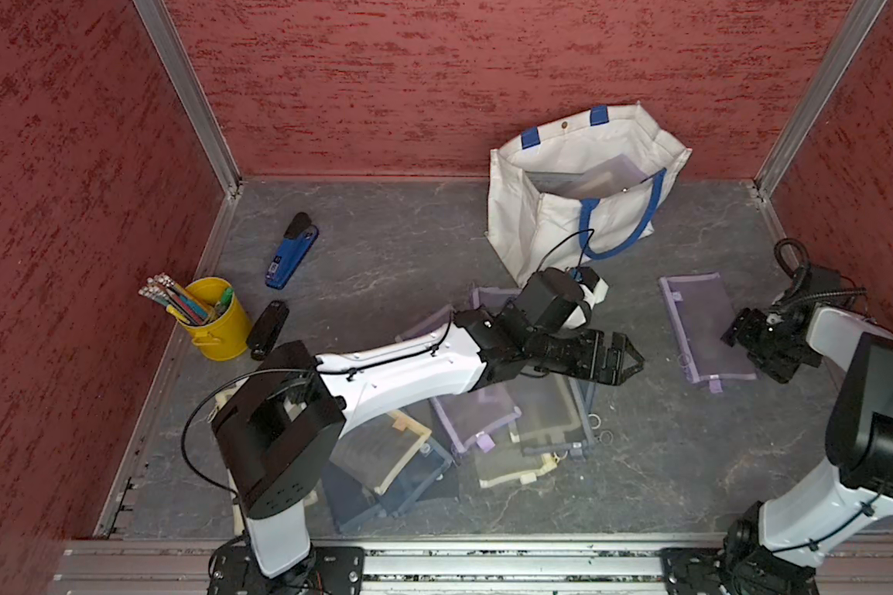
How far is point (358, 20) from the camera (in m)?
0.969
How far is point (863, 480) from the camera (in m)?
0.495
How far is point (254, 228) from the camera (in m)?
1.154
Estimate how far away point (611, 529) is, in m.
0.797
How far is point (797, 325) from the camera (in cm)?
71.6
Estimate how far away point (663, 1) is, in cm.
93.9
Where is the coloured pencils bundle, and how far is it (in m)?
(173, 296), 0.853 m
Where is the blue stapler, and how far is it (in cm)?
(302, 233), 111.4 cm
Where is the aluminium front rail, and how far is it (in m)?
(518, 582), 0.763 m
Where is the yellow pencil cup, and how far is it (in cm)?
(225, 337), 90.3 cm
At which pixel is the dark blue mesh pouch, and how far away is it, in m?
(353, 505), 0.803 m
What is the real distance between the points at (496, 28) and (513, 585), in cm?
86.0
